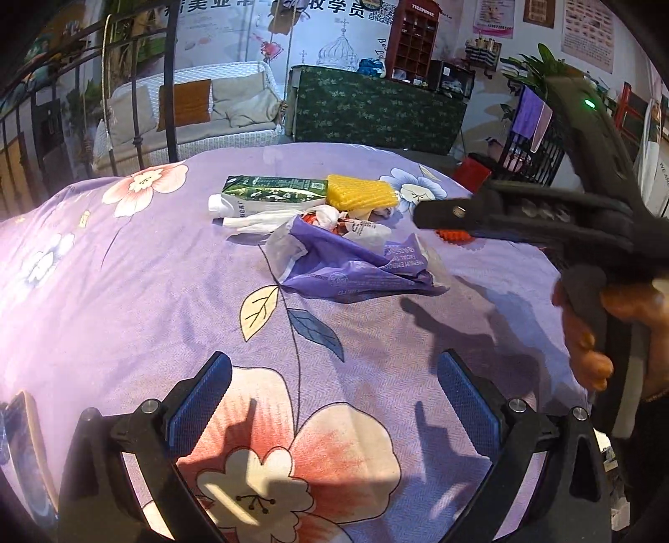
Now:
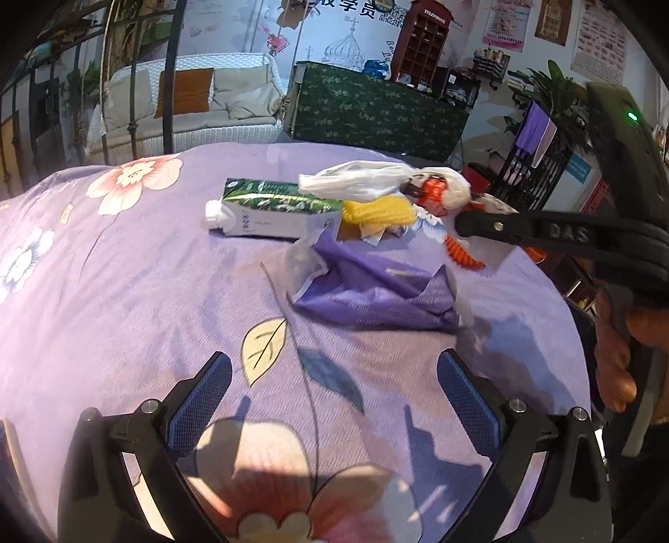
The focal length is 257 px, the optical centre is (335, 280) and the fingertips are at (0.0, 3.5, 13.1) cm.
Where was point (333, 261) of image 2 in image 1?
[311, 243]
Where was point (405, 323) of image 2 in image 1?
[383, 287]
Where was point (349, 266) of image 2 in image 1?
[325, 245]
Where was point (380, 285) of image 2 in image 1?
[355, 257]
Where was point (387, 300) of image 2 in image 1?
[362, 269]
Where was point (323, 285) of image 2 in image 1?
[304, 264]
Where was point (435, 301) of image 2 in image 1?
[406, 265]
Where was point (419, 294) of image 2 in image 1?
[390, 260]
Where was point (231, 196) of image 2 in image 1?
[229, 189]
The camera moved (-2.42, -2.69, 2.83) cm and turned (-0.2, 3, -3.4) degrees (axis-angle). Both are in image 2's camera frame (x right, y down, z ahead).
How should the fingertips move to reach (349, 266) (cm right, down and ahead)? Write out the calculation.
In image 1: (325, 245)
Lens distortion: small
Corrected for the turn = (325, 245) rotated by (0.2, -3, 3.4) degrees = (314, 243)
Disparity in x = 314 - 349 = -35 px
Pixels from centre = 314 - 335 = -21 px
Depth = (focal length * move right - pixels from centre * move ahead) / disparity = (257 * (-2.42) - (-21) * 2.83) / (-35) = (-621.94 - (-59.43)) / (-35) = -562.51 / (-35) = 16.1 cm
Right of the camera = (x - centre x) * depth / focal length = (349 - 335) * 16.1 / 257 = 0.9 cm
Down from the camera = (y - centre y) * depth / focal length = (266 - 280) * 16.1 / 257 = -0.9 cm
From the fingertips = (right, down, depth) - fingertips = (0.9, -0.9, 16.1) - (0.0, 3.5, 13.1) = (0.9, -4.4, 3.0) cm
Would the fingertips close on that exact spot? no
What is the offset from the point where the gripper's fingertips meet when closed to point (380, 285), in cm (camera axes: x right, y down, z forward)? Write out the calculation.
In image 1: (355, 257)
Lens distortion: small
Corrected for the turn = (355, 257) rotated by (0.2, -3, 3.4) degrees = (343, 257)
Disparity in x = 343 - 380 = -37 px
Pixels from centre = 343 - 335 = 8 px
Depth = (focal length * move right - pixels from centre * move ahead) / disparity = (257 * (-2.42) - 8 * 2.83) / (-37) = (-621.94 - 22.64) / (-37) = -644.58 / (-37) = 17.4 cm
Right of the camera = (x - centre x) * depth / focal length = (380 - 335) * 17.4 / 257 = 3.0 cm
Down from the camera = (y - centre y) * depth / focal length = (285 - 280) * 17.4 / 257 = 0.3 cm
From the fingertips = (right, down, depth) - fingertips = (3.0, 0.3, 17.4) - (0.0, 3.5, 13.1) = (3.0, -3.2, 4.3) cm
Would the fingertips close on that exact spot? no
